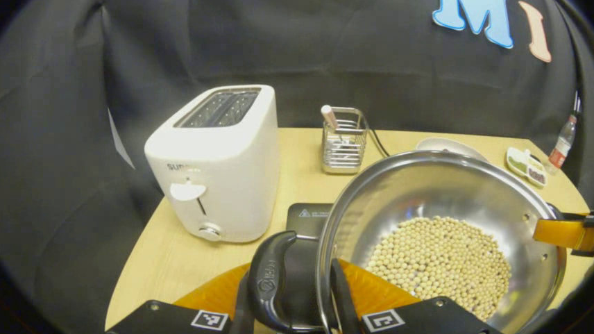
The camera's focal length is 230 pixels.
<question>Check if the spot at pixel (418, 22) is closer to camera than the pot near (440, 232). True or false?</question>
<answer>false</answer>
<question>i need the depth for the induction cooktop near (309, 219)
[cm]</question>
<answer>27.9</answer>
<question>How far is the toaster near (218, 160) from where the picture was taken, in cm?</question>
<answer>18.9</answer>
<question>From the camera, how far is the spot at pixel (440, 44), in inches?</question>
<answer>17.1</answer>
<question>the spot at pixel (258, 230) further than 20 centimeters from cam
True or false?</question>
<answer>true</answer>
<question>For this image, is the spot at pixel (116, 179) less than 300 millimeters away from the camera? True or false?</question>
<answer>false</answer>
